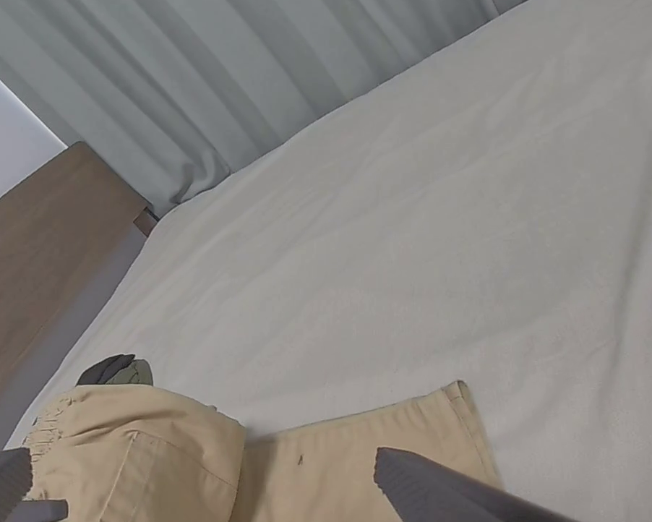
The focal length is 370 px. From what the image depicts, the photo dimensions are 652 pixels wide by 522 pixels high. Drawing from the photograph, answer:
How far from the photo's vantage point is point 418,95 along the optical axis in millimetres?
817

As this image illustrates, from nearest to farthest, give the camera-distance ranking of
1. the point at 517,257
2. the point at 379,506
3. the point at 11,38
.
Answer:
1. the point at 379,506
2. the point at 517,257
3. the point at 11,38

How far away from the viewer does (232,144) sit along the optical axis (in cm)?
125.3

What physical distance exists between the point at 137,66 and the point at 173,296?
0.866 meters

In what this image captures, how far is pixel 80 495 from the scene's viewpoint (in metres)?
0.165

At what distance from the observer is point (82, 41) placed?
97.8cm

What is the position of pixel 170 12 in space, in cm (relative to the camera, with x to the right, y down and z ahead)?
(-42.1, -76.5, 94.5)

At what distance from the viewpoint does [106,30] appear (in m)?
0.966

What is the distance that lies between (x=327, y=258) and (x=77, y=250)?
952 millimetres

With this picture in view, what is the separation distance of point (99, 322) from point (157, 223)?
1.966 feet

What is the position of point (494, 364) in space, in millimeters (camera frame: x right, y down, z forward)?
(133, 77, 289)

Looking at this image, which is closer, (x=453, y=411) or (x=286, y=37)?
(x=453, y=411)

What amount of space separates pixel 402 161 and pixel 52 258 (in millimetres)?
1033

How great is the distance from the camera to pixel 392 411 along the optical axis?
0.296 meters

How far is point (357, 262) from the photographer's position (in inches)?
19.43

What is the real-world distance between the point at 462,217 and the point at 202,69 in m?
1.011

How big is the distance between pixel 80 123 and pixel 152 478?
138.4 centimetres

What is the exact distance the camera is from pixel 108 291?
1.103 m

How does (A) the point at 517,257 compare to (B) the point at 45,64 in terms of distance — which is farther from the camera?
(B) the point at 45,64

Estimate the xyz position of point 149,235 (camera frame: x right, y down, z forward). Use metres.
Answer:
(-0.672, -0.103, 1.341)

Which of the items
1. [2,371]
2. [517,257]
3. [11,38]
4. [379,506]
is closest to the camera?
[379,506]

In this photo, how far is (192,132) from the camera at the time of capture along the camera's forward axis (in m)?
1.232

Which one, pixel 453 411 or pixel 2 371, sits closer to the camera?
pixel 453 411
